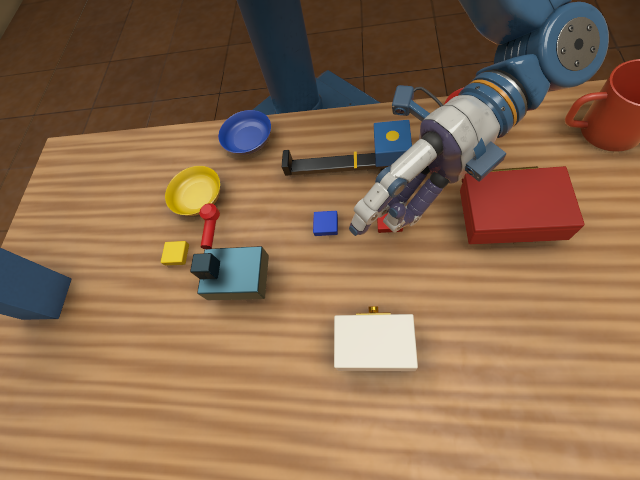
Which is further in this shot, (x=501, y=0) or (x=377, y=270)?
(x=377, y=270)

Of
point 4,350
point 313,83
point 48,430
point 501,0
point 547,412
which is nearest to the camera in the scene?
point 501,0

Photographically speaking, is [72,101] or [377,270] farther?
[72,101]

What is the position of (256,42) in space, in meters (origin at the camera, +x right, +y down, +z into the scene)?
(-0.176, -0.547, 1.020)

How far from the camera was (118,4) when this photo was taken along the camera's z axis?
2.362 metres

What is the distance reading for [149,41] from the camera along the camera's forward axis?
7.012ft

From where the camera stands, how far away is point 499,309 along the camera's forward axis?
49.4 centimetres

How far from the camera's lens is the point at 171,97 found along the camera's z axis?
1.899m

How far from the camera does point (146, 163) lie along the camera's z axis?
2.337 feet

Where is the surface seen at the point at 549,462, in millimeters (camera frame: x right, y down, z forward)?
(259, 251, 415)

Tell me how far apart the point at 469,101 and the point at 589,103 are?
444 millimetres

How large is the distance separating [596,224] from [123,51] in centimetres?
247.1

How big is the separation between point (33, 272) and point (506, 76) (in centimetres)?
66.9

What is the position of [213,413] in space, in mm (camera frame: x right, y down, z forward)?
(-144, 234, 496)

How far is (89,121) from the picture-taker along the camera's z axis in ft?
6.307

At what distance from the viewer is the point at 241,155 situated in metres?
0.682

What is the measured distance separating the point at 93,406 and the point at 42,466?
3.66 inches

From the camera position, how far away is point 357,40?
73.01 inches

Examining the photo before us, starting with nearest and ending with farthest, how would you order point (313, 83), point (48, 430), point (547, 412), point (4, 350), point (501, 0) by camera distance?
point (501, 0) → point (547, 412) → point (48, 430) → point (4, 350) → point (313, 83)

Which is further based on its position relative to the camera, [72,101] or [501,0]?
[72,101]

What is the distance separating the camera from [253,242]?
59.9 centimetres

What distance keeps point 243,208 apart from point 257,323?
20.2 cm

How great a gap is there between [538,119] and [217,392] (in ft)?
2.158
